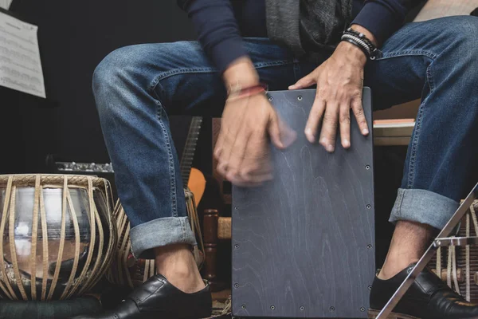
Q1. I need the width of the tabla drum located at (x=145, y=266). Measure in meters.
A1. roughly 0.2 metres

